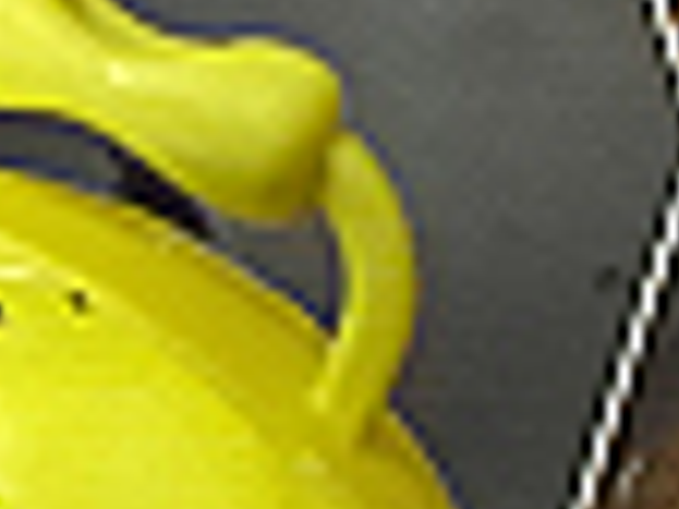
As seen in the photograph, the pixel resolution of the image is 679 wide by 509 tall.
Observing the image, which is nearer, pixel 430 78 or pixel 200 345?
pixel 200 345

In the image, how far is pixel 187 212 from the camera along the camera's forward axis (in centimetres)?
47.3

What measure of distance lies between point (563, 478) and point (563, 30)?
0.552 feet

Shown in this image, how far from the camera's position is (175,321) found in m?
0.12

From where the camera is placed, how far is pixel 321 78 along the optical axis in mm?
117

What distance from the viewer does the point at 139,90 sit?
115mm

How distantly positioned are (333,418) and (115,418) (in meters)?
0.04

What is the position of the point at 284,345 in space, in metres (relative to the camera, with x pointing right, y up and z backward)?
(-0.006, -0.011, -0.126)

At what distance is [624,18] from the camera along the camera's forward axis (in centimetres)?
41.9

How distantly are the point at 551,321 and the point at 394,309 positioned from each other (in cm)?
29.4

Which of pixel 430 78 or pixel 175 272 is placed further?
pixel 430 78

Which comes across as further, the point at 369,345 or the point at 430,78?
the point at 430,78

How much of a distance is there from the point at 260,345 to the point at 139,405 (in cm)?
2.8

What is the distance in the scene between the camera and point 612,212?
1.329ft

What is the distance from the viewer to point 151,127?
0.377 feet

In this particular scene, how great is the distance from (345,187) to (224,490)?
45 millimetres

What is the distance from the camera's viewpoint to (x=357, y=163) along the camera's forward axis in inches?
4.77

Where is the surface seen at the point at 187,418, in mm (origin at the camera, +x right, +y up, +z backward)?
(-20, -21, -142)

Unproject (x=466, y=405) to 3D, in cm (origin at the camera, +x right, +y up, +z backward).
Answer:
(4.6, -5.6, -40.5)

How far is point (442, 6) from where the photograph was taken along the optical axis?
43.9 centimetres
